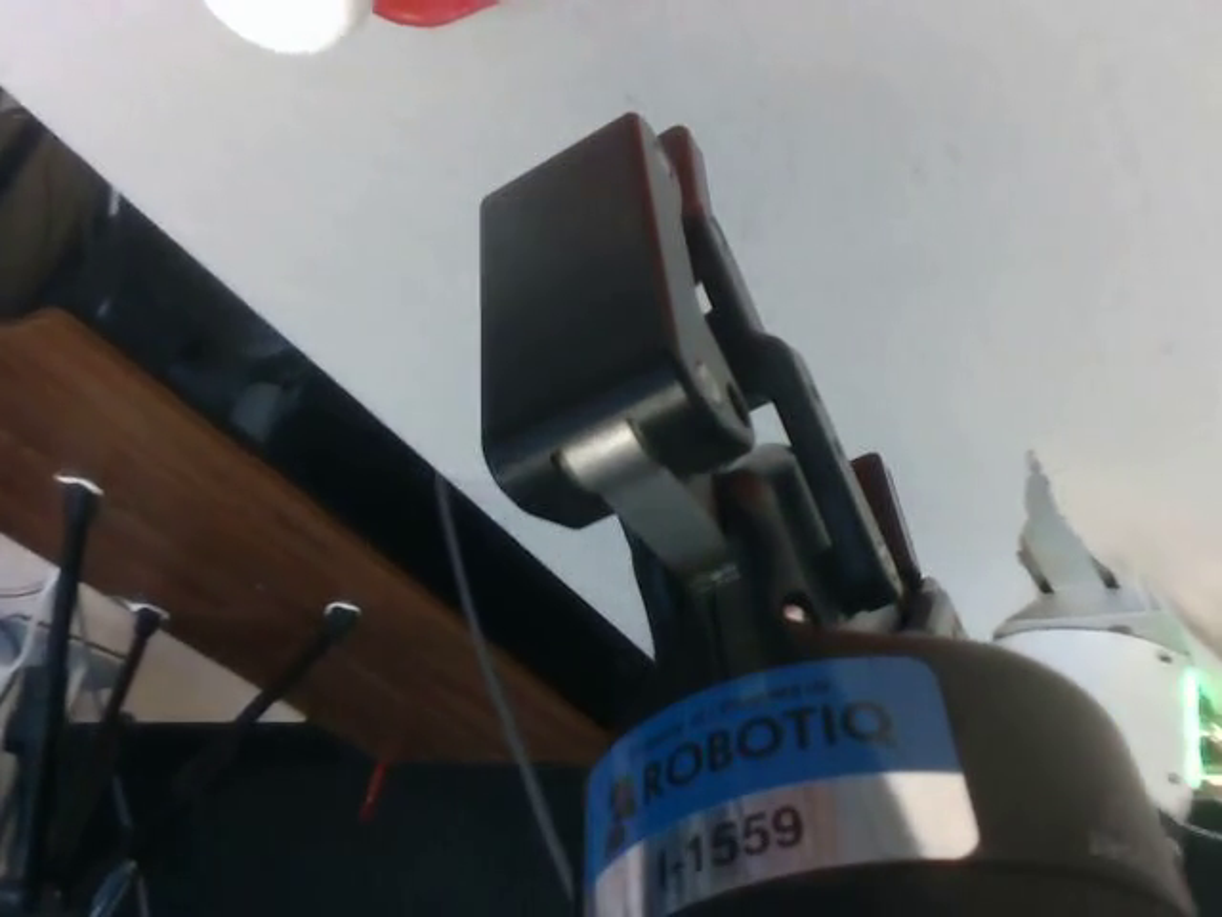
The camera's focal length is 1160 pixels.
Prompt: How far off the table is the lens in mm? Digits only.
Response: 391

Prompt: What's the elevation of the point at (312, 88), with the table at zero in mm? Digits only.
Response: 0

